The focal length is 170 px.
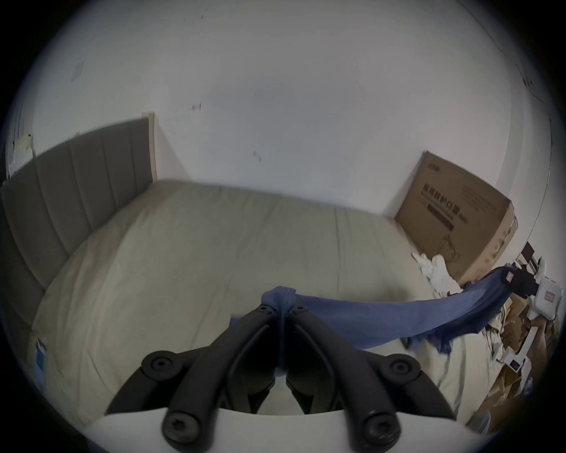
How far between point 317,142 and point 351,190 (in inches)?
12.86

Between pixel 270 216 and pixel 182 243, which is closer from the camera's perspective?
pixel 182 243

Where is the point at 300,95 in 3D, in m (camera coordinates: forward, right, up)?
(0.589, 0.077, 0.581)

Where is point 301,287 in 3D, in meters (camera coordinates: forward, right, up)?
(0.402, 0.047, -0.151)

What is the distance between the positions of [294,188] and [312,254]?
451mm

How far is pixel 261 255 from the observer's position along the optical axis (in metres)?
0.47

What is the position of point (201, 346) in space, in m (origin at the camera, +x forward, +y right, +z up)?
(0.235, -0.150, -0.219)

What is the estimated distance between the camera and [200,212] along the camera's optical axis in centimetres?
58.3

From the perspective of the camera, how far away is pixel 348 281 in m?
0.45

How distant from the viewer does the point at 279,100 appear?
60.3 cm

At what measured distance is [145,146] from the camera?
592 mm

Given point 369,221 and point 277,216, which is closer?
point 277,216

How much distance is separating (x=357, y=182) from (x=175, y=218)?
875mm

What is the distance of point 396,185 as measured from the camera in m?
0.83

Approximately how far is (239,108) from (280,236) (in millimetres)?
602

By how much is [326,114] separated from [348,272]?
0.67 m

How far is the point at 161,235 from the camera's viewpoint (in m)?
0.44

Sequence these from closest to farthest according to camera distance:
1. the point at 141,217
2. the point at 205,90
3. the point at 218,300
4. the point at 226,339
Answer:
the point at 226,339 → the point at 218,300 → the point at 141,217 → the point at 205,90

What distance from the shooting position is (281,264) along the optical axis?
453 millimetres

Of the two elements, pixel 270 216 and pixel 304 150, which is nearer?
pixel 270 216

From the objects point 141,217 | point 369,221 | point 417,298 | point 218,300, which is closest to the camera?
point 218,300

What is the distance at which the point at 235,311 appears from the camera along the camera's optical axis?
0.32 meters

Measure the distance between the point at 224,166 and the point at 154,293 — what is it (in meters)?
0.67
